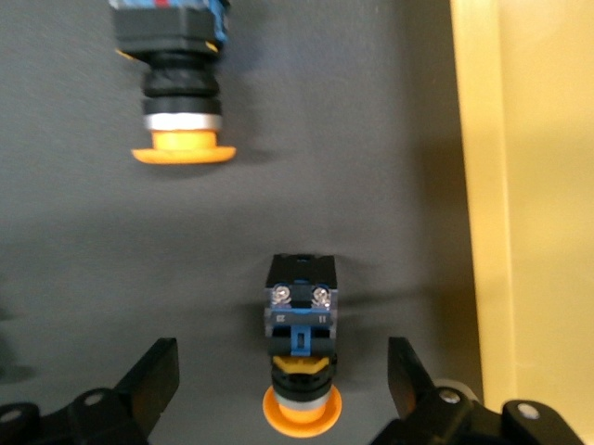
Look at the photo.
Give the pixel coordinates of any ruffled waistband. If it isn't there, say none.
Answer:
none
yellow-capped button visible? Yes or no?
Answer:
yes
